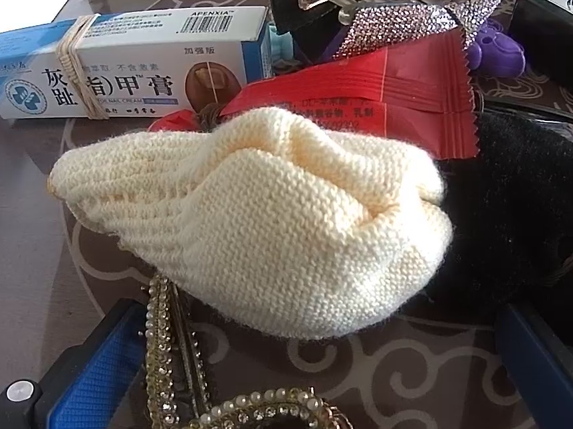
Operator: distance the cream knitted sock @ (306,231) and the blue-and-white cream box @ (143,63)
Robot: 11 cm
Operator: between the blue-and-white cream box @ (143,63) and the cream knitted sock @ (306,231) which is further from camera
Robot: the blue-and-white cream box
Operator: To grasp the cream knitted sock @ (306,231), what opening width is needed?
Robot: 4 cm
